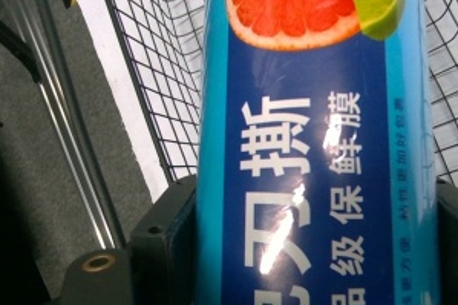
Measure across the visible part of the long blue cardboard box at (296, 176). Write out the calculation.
Real size ≈ 5.1 cm
Edges: (198, 176), (435, 176)
Size in pixels = 435 - 198 = 237 px
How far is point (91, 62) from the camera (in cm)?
109.3
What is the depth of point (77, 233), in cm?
113.5
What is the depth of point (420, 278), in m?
0.065
